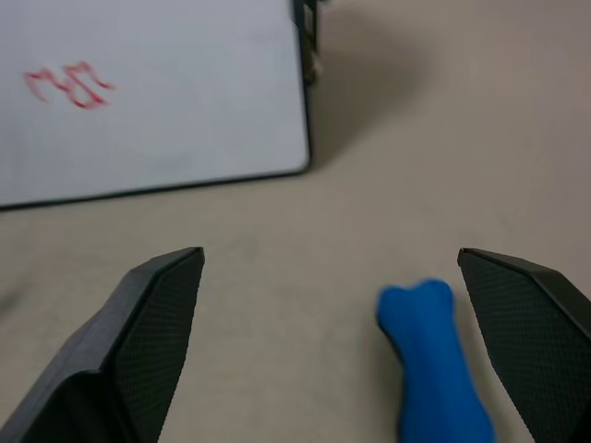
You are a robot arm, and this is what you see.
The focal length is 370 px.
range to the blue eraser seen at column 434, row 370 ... 5.6 inches
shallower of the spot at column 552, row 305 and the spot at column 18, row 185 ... the spot at column 552, row 305
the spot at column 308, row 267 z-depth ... 7.7 inches
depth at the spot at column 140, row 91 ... 8.7 inches
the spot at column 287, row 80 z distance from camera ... 8.7 inches
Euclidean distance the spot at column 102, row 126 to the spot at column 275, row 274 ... 5.8 inches
